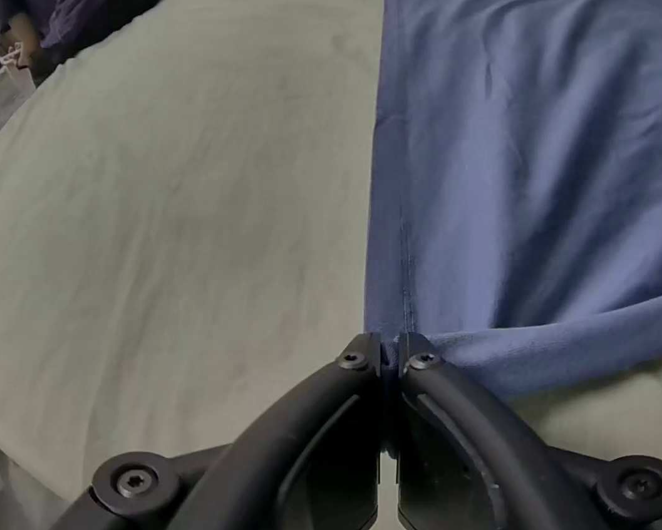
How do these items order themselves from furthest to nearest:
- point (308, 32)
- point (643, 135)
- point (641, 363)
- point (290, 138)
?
1. point (308, 32)
2. point (290, 138)
3. point (643, 135)
4. point (641, 363)

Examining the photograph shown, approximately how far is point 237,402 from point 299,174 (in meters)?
0.142

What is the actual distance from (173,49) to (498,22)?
16.66 inches

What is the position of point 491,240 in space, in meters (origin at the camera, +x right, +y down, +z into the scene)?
(0.076, -0.010, 0.157)

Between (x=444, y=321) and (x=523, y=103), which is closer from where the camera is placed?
(x=444, y=321)

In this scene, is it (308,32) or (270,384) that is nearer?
(270,384)

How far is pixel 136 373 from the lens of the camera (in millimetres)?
191

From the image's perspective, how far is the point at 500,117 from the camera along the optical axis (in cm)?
18.9

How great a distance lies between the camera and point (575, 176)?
15.8cm

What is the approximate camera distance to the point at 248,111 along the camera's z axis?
27.7 centimetres

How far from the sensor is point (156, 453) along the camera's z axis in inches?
6.52

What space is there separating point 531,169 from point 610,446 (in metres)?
0.147

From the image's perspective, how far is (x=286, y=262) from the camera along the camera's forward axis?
0.199m

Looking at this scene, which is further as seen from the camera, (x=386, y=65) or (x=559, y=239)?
(x=386, y=65)

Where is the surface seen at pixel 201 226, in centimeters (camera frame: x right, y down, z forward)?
(-8.6, -2.2, 22.9)

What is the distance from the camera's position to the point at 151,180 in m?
0.269

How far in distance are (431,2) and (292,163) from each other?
0.787 feet

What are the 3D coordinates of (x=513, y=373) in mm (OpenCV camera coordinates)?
(69, 46, 125)

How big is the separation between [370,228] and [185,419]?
144 mm

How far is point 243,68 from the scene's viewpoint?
0.320 meters

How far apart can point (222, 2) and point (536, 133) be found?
0.559 m

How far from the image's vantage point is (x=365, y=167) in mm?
216

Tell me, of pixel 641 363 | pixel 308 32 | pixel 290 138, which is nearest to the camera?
pixel 641 363
